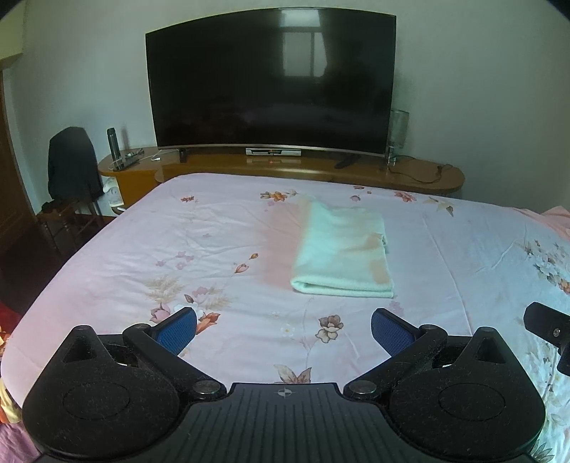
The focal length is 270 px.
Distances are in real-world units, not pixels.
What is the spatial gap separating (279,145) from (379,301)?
100.6cm

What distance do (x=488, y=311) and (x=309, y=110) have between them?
1066 millimetres

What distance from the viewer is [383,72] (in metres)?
0.919

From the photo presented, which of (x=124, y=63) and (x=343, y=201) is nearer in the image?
(x=343, y=201)

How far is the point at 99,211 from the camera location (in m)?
2.005

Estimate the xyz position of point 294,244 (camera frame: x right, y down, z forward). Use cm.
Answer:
(2.0, -0.6, 56.8)

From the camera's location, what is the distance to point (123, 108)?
1.466 meters

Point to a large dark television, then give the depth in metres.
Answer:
(270, 82), 1.049 metres

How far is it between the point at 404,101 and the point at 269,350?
141.4 centimetres

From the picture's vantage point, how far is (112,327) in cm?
36.8

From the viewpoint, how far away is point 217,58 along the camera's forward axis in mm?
1000

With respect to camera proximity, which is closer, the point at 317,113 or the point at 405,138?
the point at 317,113

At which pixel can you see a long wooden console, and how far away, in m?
(285, 167), 1.193 m

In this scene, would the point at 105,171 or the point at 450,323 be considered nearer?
the point at 450,323

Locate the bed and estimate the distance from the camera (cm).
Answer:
(213, 242), 56.1 cm

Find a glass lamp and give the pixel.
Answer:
[397, 135]

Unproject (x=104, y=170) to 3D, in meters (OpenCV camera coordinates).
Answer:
(-1.115, -0.471, 1.323)

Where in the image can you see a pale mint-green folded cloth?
(341, 249)

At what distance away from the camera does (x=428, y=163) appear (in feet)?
4.264

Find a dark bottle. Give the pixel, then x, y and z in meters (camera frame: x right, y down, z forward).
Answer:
(113, 142), at (-1.150, -0.696, 1.416)

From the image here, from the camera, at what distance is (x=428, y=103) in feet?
3.796

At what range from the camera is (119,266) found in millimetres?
486

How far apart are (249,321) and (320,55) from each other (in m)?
1.108
